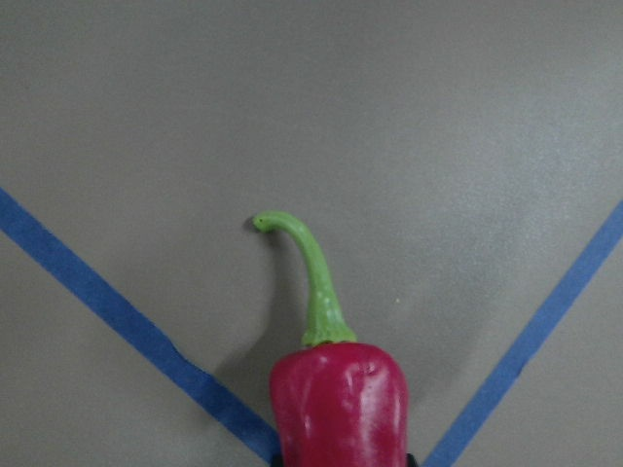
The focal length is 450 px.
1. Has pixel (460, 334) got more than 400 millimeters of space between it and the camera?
nope
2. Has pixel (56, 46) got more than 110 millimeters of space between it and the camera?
yep
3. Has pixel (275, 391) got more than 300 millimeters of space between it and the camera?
nope
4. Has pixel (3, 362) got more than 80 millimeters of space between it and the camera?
yep
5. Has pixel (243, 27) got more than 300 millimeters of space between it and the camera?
nope
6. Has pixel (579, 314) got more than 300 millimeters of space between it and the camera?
nope
